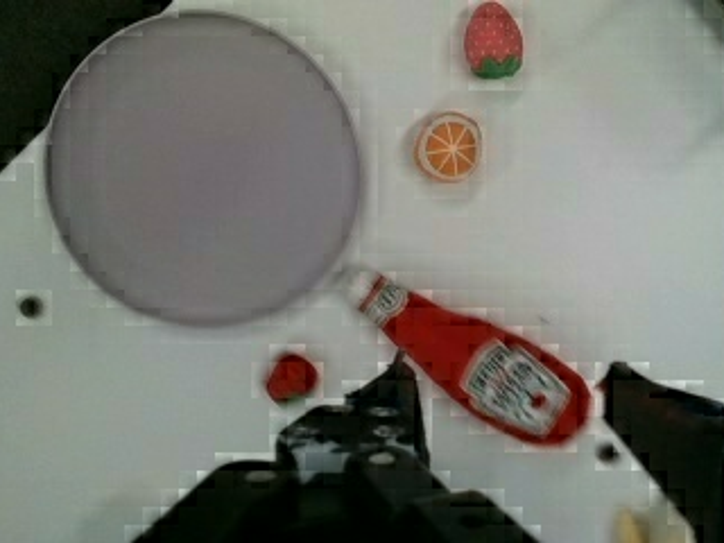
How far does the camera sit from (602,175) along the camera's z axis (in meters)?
0.577

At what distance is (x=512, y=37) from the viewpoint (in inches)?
21.94

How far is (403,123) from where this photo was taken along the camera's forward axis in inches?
22.65

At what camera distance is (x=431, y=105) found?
576 millimetres

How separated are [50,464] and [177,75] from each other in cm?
32.4

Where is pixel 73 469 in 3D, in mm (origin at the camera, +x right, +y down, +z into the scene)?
(-230, 158, 571)

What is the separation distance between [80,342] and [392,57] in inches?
13.51

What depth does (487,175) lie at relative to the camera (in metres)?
0.578

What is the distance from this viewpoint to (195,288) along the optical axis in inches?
21.98

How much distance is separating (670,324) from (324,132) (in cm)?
32.4

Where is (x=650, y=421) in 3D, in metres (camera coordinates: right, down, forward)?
(0.065, 0.034, 0.159)

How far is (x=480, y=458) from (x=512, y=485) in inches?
1.34

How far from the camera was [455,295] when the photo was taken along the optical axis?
573 millimetres

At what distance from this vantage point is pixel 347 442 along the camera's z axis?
4.72 inches

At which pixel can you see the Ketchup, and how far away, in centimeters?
[471, 358], 53.3 centimeters
